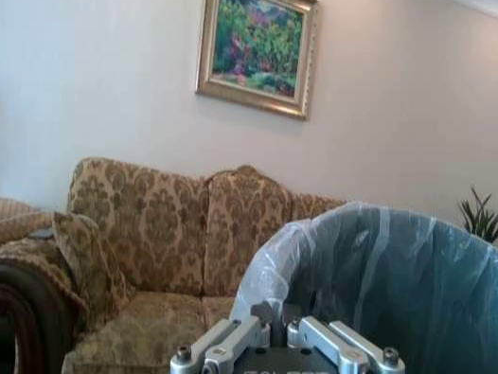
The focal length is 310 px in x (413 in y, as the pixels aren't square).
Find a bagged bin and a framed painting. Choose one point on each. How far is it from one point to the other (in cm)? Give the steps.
Bagged bin: at (423, 288), depth ≈ 29.7 cm
Framed painting: at (257, 46), depth ≈ 210.4 cm
Offset in the image plane ≈ 90.8 cm
Depth offset = 210.4 - 29.7 = 180.7 cm
Total distance = √(offset in the image plane² + depth offset²) = √(90.8² + 180.7²) = 202.2 cm
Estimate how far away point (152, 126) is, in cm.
196.2
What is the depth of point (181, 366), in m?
0.14
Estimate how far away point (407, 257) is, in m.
0.30
